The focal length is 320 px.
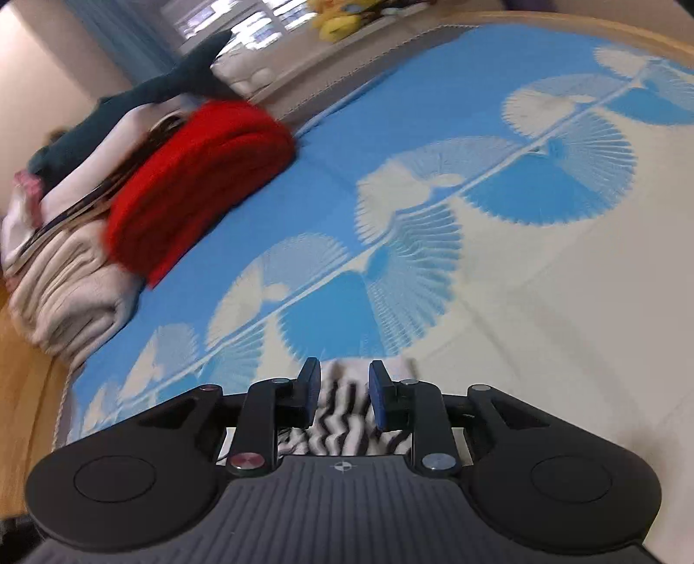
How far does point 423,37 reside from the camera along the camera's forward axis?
95.6 centimetres

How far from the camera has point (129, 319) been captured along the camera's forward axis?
81.0cm

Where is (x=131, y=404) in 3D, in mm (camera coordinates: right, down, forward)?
(-436, 230, 534)

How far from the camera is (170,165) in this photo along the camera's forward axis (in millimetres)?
645

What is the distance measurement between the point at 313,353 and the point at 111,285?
74.9 centimetres

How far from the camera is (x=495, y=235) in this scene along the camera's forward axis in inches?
12.83

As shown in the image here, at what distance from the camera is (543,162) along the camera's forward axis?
34.4cm

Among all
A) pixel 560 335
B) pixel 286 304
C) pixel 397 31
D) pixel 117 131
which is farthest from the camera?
pixel 397 31

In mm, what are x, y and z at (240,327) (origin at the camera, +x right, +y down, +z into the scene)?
(-160, 54, 481)

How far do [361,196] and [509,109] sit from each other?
1.024 feet

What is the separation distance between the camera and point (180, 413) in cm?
7.6

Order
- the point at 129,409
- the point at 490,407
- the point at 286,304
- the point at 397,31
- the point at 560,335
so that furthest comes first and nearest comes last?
1. the point at 397,31
2. the point at 129,409
3. the point at 286,304
4. the point at 560,335
5. the point at 490,407

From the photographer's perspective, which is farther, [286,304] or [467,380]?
[286,304]

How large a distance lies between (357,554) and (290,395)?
0.06 m

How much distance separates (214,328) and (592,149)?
2.109 feet

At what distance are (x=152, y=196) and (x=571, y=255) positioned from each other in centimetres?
82.8

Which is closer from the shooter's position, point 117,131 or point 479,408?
point 479,408

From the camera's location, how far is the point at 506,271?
0.961 ft

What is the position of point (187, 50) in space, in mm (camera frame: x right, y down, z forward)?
(-962, -1481, 1400)

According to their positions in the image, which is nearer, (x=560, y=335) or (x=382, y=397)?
(x=382, y=397)

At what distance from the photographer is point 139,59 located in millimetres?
1142

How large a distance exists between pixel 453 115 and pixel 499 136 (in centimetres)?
14.0

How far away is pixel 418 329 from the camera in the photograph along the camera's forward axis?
314mm
